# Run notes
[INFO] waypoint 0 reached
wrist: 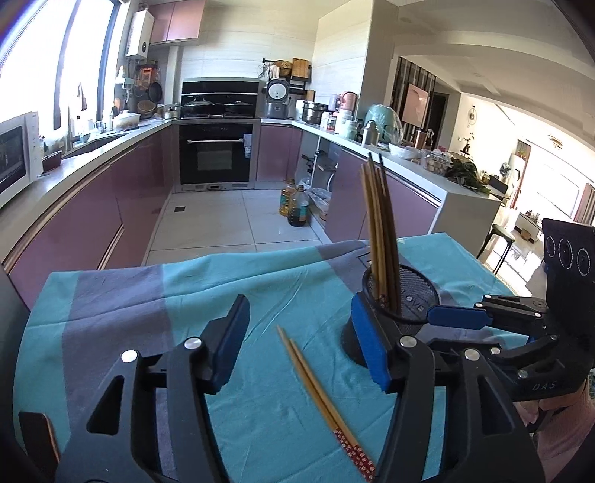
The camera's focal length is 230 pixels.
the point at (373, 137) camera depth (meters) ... 1.30
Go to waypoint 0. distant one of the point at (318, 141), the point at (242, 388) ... point at (318, 141)
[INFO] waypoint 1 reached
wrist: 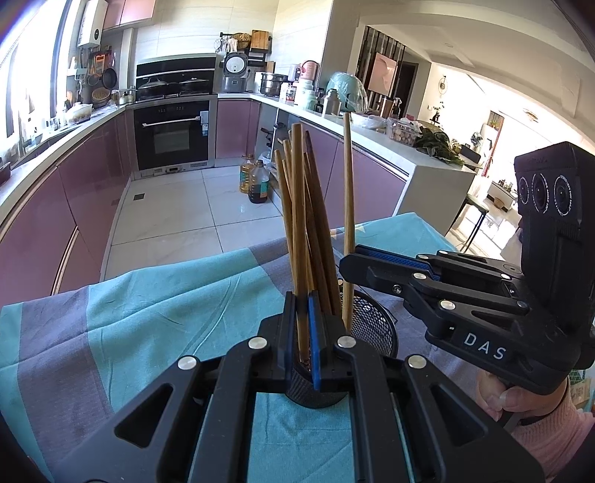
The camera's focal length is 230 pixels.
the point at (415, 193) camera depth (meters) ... 0.72
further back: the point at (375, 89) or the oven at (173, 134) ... point at (375, 89)
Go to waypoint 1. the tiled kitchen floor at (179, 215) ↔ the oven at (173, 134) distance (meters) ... 0.95
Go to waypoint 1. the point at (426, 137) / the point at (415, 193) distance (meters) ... 0.37
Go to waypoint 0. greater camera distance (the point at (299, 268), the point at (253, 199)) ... point at (253, 199)
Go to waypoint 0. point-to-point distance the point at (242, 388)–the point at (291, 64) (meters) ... 3.08
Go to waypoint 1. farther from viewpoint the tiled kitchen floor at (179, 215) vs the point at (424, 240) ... tiled kitchen floor at (179, 215)
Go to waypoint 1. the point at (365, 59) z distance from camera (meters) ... 2.57
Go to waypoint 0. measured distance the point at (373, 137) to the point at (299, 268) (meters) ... 1.27
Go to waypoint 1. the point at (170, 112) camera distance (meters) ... 1.65
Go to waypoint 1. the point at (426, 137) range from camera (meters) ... 0.85
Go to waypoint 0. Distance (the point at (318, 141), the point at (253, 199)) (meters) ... 0.92
